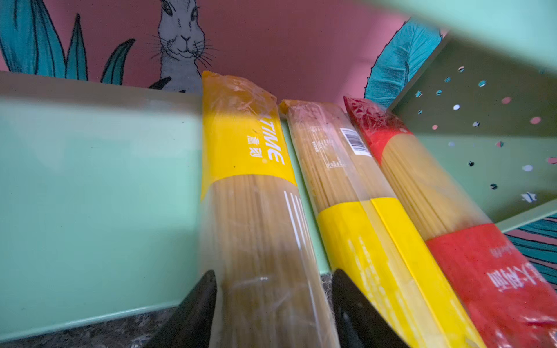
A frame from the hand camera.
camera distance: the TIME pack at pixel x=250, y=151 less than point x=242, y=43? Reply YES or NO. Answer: YES
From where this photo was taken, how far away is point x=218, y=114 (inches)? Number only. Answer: 6.9
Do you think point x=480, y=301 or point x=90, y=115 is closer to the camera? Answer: point x=480, y=301
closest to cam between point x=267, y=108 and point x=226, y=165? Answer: point x=226, y=165
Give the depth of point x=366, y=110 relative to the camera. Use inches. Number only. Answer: 9.9
